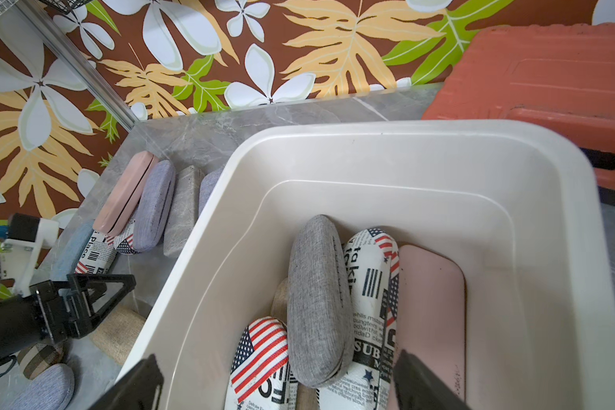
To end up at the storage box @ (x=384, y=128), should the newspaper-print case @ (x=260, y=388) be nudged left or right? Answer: right
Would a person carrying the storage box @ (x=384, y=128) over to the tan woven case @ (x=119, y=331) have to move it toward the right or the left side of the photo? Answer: left
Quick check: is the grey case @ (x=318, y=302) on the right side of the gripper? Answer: yes
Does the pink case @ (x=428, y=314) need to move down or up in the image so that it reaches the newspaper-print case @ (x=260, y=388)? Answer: down
